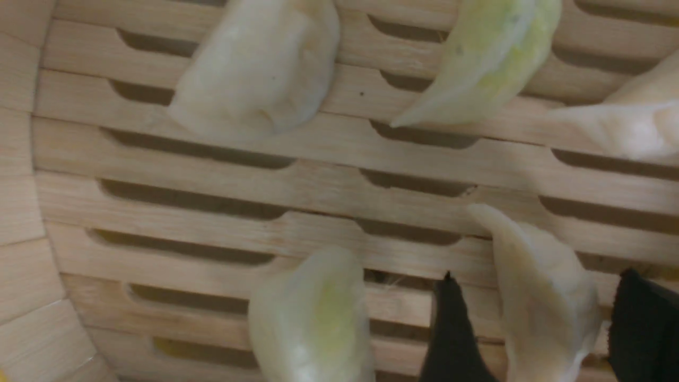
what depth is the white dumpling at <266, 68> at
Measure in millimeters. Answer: 117 millimetres
